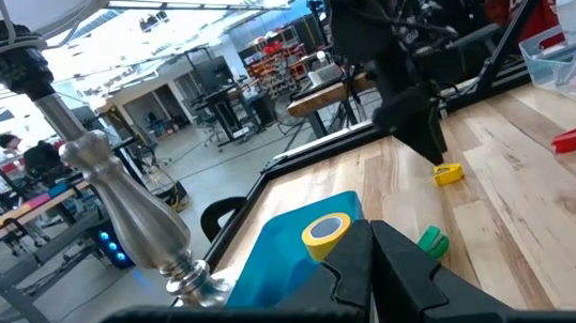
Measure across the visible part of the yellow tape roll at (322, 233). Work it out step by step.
Real span ≈ 6.1 cm
Opposite edges: (307, 250), (344, 213)
Span in pixels = √((344 − 307)² + (250 − 213)²) = 52 px
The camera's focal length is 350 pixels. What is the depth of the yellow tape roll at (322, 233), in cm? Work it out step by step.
Depth = focal length × real span / span in pixels = 350 × 6.1 / 52 = 41.1 cm
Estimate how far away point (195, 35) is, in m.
4.683
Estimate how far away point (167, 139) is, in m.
5.044
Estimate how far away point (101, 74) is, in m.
4.425
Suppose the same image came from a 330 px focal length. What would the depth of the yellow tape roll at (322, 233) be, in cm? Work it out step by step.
Depth = focal length × real span / span in pixels = 330 × 6.1 / 52 = 38.7 cm
